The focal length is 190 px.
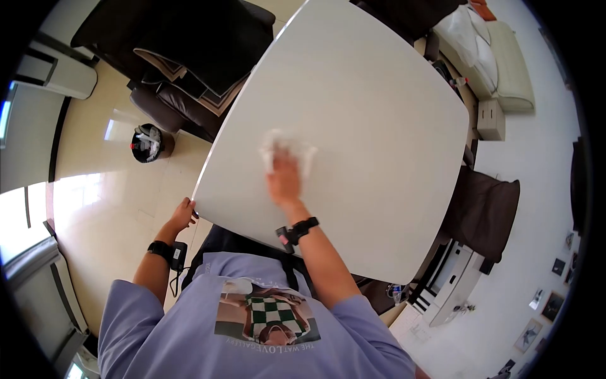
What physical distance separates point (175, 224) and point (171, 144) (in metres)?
0.965

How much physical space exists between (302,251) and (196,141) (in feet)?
3.608

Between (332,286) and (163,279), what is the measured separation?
35.3 centimetres

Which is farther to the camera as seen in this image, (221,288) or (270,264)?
(270,264)

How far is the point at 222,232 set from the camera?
0.586m

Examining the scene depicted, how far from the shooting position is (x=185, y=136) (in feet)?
3.783

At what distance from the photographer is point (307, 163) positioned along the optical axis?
53.0 centimetres

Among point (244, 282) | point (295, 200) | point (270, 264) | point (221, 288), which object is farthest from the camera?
point (295, 200)

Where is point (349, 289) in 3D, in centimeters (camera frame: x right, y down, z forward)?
(11.6, 20.0, 33.0)

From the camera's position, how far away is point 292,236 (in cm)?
45.0

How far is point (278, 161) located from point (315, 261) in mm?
267

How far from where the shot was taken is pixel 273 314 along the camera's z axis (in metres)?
0.216

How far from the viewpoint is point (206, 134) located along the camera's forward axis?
739 millimetres

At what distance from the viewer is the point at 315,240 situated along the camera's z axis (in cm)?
41.2

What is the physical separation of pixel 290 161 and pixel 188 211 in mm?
310

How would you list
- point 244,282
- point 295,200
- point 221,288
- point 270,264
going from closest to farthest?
point 221,288, point 244,282, point 270,264, point 295,200

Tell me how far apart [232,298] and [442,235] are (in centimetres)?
100.7

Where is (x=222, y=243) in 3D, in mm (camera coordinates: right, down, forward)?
(-190, 159, 505)

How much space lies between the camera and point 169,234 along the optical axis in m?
0.391

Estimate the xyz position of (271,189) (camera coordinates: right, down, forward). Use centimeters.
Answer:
(-5.0, 0.7, 50.2)

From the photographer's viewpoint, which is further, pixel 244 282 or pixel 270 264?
pixel 270 264

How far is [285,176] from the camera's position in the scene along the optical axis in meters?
0.502
